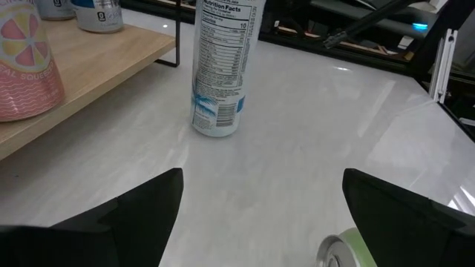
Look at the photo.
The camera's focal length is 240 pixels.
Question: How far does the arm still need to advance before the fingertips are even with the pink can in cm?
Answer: 6.8 cm

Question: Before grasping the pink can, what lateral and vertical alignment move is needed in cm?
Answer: 15.3 cm left / 3.0 cm up

